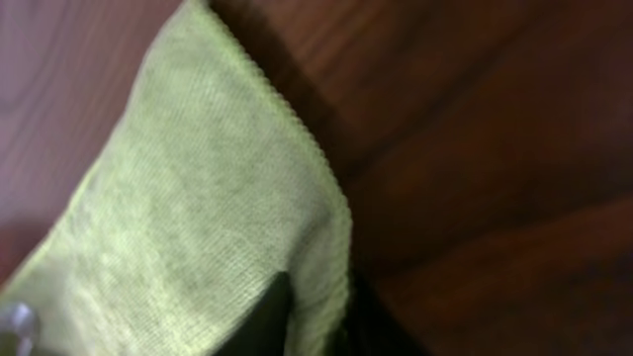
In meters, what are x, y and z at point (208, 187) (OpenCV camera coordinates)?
(-0.037, 0.004, 0.113)

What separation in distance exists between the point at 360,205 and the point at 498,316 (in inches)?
1.69

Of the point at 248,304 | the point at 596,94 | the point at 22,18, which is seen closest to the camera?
the point at 596,94

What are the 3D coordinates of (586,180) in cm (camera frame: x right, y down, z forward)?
(5.5, 0.1, 6.4)

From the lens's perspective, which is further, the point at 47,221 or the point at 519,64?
the point at 47,221

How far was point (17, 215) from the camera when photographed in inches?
9.93

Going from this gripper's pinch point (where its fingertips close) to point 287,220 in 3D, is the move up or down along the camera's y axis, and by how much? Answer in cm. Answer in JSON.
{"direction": "up", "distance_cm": 2.2}

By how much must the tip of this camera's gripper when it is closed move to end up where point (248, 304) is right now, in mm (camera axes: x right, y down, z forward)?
(-22, 8, 14)

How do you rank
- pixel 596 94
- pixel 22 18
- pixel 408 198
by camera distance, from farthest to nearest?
1. pixel 22 18
2. pixel 408 198
3. pixel 596 94

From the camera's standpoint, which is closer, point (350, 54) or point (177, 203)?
point (350, 54)

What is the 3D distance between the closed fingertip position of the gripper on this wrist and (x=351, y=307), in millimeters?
25

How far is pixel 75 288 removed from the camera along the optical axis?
174mm

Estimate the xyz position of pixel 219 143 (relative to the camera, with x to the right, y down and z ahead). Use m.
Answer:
(-0.032, -0.011, 0.108)

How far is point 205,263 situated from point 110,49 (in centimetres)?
11.4

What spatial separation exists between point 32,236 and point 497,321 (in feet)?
1.00

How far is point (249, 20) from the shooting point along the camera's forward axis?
10.5cm

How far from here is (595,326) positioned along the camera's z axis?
66 mm

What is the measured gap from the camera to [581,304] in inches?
2.65

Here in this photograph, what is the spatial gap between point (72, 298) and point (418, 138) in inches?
8.00

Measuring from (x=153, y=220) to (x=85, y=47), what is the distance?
10.4 cm

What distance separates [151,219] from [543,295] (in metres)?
0.14

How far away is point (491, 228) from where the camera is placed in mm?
74

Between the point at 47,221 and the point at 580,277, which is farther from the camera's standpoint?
the point at 47,221

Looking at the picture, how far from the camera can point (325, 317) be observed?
0.07 metres

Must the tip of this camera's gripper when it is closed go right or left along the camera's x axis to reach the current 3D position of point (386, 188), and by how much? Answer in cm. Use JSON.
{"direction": "right", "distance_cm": 2.0}

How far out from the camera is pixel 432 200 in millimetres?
81

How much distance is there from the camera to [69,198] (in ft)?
0.65
